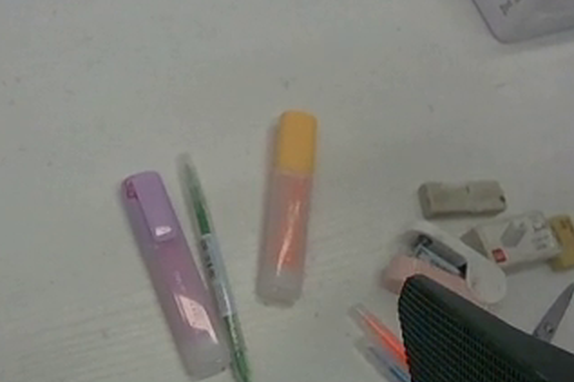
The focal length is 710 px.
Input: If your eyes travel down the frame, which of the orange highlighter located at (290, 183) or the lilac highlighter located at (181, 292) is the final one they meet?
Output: The lilac highlighter
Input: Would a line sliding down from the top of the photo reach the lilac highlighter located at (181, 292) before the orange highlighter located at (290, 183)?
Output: No
